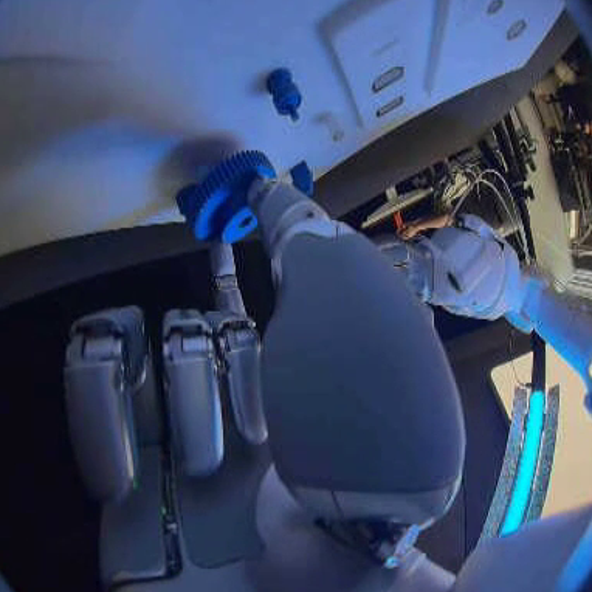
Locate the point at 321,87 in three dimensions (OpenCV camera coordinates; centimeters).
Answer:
(1.8, -10.0, 10.4)

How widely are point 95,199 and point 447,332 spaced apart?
10.153 feet

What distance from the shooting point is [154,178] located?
0.343ft

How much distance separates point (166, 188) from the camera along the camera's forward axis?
0.12 m

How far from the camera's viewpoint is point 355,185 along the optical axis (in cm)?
36.9

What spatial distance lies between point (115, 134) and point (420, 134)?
33.9cm

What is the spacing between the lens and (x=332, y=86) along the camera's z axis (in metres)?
0.11

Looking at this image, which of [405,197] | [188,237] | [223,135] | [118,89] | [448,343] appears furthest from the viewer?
[448,343]

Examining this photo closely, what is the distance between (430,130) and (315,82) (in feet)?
0.81

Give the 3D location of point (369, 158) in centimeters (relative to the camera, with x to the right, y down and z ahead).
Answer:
(10.5, -15.1, 26.2)

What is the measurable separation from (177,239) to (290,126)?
0.17 m

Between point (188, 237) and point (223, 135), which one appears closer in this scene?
point (223, 135)

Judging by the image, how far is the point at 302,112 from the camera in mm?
121

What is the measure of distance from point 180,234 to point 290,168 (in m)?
0.13

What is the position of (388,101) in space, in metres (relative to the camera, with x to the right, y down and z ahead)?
(0.074, -0.119, 0.129)

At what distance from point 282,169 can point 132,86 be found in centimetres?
15.0

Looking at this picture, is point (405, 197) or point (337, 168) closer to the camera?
point (337, 168)

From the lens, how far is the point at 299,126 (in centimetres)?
13.4

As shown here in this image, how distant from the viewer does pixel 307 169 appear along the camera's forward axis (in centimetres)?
19.4

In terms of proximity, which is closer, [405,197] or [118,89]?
[118,89]

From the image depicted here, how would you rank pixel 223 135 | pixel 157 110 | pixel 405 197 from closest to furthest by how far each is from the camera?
pixel 157 110
pixel 223 135
pixel 405 197

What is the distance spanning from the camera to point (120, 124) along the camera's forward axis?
5.8 cm

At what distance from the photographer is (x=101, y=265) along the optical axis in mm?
160
